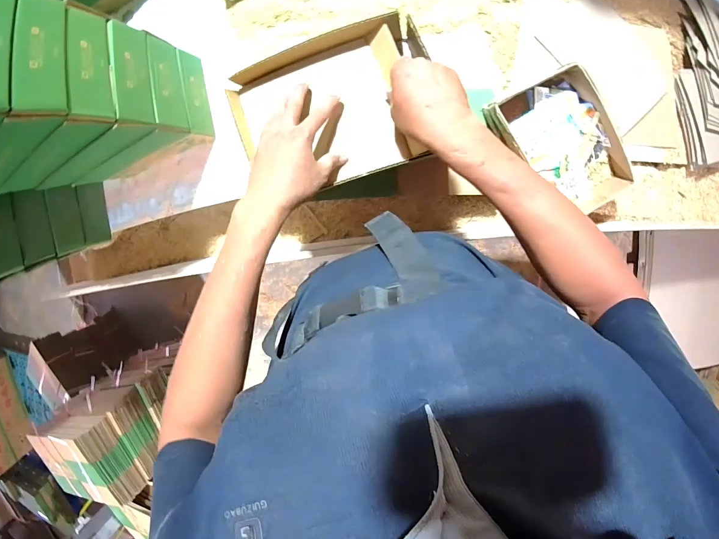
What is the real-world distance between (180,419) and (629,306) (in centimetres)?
44.1

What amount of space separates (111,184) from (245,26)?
46.2cm

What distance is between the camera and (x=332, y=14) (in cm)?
56.2

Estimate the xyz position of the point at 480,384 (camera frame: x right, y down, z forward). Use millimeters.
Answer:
(64, 60, 182)

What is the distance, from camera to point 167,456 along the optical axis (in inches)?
10.57

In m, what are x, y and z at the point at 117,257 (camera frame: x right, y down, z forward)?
(-0.653, -0.045, 0.856)

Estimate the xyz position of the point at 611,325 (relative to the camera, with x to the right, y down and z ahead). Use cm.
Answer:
(22.7, 4.5, 27.7)

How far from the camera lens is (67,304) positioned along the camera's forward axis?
168.0 centimetres

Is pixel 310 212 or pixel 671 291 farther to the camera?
pixel 671 291

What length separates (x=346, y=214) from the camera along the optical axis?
783 millimetres

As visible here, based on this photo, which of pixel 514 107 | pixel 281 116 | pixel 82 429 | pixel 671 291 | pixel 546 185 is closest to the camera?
pixel 546 185

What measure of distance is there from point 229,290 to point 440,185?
0.49 metres

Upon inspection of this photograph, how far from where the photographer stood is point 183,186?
68.8 cm

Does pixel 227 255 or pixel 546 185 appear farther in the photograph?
pixel 227 255

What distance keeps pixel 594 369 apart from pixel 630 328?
0.14 meters

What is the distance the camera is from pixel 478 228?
681 millimetres

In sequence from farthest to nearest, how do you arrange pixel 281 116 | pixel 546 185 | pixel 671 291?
pixel 671 291
pixel 281 116
pixel 546 185

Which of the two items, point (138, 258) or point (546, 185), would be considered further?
point (138, 258)

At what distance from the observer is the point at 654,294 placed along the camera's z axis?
1068mm

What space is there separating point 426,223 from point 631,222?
43.5cm

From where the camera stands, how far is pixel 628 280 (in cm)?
29.8

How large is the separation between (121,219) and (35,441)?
86.5cm

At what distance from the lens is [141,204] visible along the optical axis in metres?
0.71
